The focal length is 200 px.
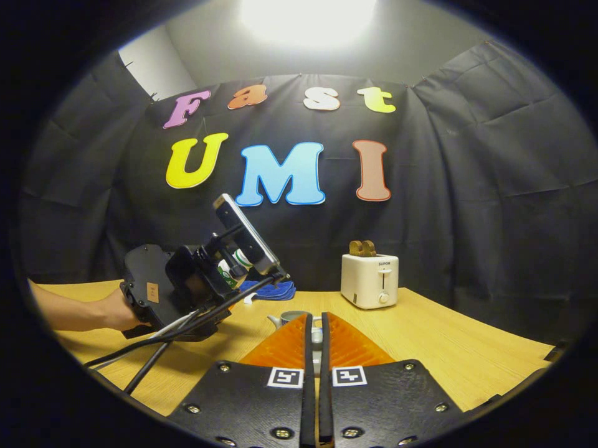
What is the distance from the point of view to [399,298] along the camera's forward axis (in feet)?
1.748

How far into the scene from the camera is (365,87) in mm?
880

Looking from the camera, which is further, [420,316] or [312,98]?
[312,98]

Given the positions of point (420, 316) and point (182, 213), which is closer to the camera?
point (420, 316)

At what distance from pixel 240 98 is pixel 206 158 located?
0.537m

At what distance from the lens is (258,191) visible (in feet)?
2.568

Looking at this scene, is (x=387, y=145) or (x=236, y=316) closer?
(x=236, y=316)

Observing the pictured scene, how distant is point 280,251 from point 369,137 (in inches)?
27.38

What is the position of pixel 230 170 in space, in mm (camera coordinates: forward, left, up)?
(804, 302, 265)

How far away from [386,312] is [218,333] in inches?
16.18

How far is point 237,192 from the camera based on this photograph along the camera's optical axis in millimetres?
785

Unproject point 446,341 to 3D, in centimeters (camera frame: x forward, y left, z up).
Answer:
(21.7, -26.1, -24.1)

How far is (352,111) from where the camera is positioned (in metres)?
0.835

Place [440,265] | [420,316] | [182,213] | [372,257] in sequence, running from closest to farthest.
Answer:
[420,316] → [372,257] → [440,265] → [182,213]

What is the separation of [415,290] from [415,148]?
72.1 cm

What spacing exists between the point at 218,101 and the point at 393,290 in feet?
4.565

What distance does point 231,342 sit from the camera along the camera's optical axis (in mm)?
292

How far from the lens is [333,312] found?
1.568 ft

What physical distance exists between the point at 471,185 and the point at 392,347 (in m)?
0.701

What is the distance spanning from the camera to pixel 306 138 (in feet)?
2.678

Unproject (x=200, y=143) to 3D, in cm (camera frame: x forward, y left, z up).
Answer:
(84.5, 51.2, 46.9)

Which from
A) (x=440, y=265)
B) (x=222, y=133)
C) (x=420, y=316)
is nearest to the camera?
(x=420, y=316)

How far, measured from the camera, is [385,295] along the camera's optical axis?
17.84 inches
